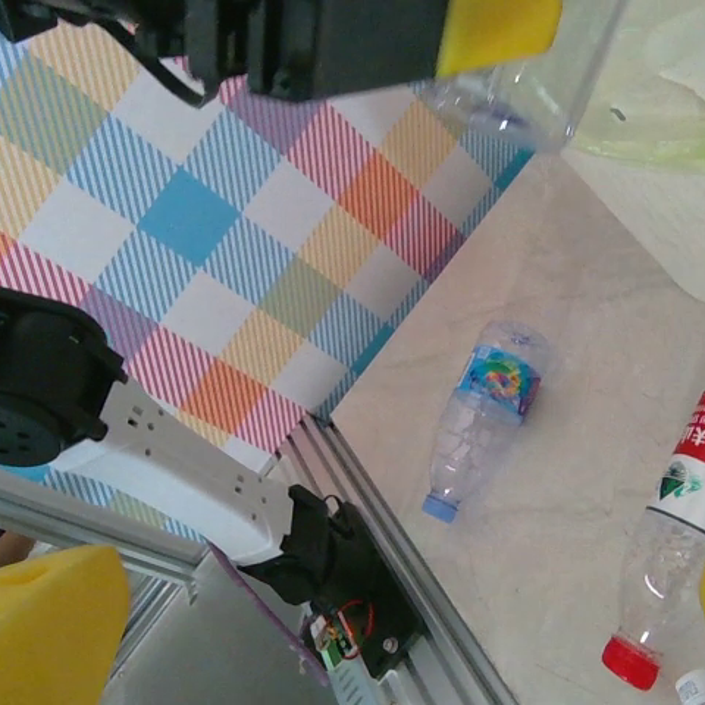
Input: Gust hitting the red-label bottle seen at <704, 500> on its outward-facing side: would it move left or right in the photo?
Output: left
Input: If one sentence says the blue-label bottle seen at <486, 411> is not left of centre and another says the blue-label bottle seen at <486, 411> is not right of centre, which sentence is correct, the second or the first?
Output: the first
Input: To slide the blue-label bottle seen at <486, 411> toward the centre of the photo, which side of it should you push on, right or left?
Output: right
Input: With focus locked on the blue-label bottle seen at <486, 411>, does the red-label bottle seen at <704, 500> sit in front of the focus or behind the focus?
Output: in front of the focus
